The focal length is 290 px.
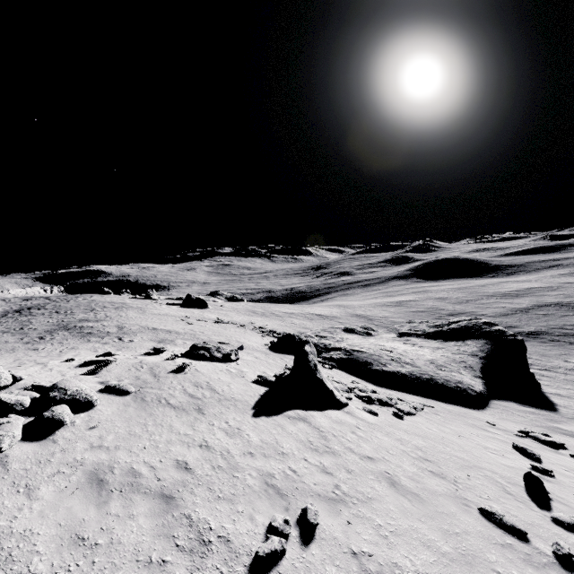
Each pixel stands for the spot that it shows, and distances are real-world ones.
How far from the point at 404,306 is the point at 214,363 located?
219 ft

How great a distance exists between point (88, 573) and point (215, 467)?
3499 millimetres

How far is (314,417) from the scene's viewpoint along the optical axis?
12.5 metres

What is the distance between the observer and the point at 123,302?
52.2m

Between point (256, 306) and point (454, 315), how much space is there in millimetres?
44042

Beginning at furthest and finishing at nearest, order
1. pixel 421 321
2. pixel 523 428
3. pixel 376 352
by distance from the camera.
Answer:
pixel 421 321, pixel 376 352, pixel 523 428

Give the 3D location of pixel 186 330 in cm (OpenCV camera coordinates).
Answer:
(-1107, 481, 3177)

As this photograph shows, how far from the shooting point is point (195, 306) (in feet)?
191

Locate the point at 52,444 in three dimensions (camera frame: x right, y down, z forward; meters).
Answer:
(-6.45, 4.33, 7.89)

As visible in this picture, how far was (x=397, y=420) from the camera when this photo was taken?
14.9 metres

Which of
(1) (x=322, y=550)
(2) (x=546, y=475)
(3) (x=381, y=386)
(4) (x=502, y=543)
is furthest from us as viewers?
(3) (x=381, y=386)

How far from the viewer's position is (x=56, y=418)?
27.8 ft

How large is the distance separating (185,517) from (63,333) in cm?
2905

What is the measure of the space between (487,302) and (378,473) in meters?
73.1

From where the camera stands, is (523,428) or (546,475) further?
(523,428)

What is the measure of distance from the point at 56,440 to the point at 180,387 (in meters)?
4.85

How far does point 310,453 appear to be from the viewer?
9797 mm

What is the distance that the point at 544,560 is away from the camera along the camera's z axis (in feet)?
23.7

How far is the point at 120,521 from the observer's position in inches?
239

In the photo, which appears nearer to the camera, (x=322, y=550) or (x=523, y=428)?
(x=322, y=550)

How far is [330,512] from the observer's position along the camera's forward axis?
7.49 metres

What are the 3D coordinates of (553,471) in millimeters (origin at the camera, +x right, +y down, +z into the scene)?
(11440, 7902, 12305)

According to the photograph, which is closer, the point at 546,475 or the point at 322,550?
the point at 322,550
